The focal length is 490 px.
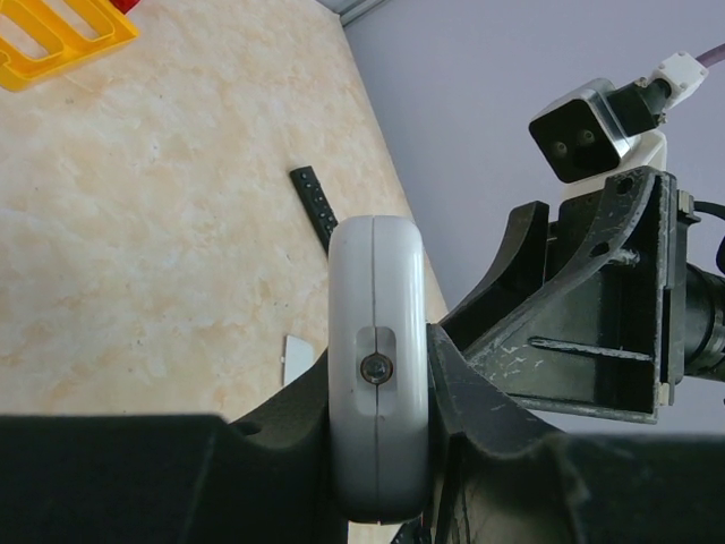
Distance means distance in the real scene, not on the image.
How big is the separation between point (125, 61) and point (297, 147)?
0.216 m

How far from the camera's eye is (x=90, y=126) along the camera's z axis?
35.5cm

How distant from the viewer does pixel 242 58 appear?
1.802 ft

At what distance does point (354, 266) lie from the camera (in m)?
0.083

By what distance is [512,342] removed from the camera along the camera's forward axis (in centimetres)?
17.2

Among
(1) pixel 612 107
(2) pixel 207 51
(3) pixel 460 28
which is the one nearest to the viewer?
(1) pixel 612 107

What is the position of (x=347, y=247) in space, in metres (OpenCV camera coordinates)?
(-0.003, -0.004, 0.084)

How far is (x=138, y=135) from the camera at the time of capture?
1.276ft

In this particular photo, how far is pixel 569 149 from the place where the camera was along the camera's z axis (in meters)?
0.247

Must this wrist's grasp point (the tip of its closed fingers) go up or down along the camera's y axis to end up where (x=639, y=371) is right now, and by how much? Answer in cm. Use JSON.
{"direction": "down", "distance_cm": 1.9}

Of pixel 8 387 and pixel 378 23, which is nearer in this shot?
pixel 8 387

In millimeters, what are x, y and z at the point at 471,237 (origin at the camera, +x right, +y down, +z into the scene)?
(190, -60, 841)

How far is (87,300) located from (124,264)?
1.50 inches

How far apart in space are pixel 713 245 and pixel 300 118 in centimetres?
60.9

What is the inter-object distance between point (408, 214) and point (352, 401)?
75.4cm

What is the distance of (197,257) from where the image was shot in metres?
0.398

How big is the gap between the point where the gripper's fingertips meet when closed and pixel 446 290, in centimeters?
73.0

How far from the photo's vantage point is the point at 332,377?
0.269 feet

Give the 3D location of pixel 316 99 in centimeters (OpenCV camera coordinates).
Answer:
(-6.2, -23.5, 67.0)

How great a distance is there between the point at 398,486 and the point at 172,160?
391mm

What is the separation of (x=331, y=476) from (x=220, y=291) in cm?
34.0

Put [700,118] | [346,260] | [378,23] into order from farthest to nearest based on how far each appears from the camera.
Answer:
1. [378,23]
2. [700,118]
3. [346,260]

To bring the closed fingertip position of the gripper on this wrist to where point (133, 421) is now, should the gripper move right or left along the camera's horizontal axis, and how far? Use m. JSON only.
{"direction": "left", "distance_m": 0.026}

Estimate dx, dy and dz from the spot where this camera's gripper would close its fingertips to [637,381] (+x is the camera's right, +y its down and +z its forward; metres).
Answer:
(0.095, 0.022, 0.031)

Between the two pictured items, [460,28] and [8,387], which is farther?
[460,28]

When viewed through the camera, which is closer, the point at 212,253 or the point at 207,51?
the point at 212,253

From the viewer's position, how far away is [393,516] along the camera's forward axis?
80mm
